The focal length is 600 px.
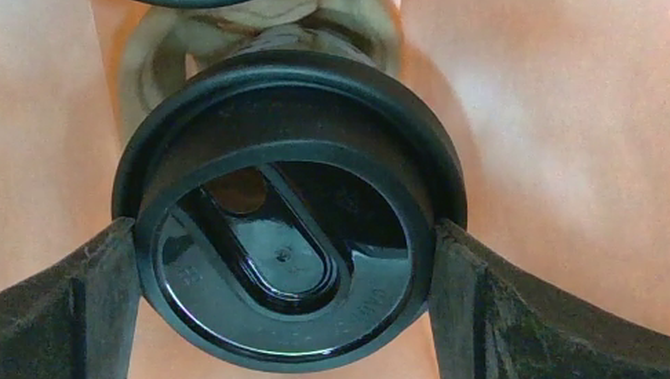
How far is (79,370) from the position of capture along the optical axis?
98 mm

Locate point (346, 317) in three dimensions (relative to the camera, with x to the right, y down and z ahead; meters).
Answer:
(0.003, 0.032, 0.150)

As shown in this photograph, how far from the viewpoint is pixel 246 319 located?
15.0 cm

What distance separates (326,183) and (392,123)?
0.020m

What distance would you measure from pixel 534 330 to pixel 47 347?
0.227ft

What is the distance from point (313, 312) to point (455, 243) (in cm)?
4.2

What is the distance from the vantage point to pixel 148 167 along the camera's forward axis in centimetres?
13.9

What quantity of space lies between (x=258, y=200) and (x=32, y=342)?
0.066m

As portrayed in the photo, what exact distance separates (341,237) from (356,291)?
0.59 inches

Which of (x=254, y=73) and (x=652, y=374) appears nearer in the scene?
(x=652, y=374)

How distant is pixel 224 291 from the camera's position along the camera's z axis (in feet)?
0.480

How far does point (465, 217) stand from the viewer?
5.74 inches

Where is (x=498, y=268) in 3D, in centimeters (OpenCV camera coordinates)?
(2.9, 1.4, 10.9)

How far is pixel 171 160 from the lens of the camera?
129mm

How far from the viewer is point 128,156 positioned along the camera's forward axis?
138mm

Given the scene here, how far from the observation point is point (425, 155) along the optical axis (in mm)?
137

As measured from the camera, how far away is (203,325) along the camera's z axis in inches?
5.95

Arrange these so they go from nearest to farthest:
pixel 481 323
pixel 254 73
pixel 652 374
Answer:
pixel 652 374 < pixel 481 323 < pixel 254 73

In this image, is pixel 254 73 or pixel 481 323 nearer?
pixel 481 323

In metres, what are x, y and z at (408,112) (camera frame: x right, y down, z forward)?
(0.016, -0.017, 0.133)

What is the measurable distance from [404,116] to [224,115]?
0.130 feet

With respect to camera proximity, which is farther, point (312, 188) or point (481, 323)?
point (312, 188)

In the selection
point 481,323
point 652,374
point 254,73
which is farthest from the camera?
point 254,73
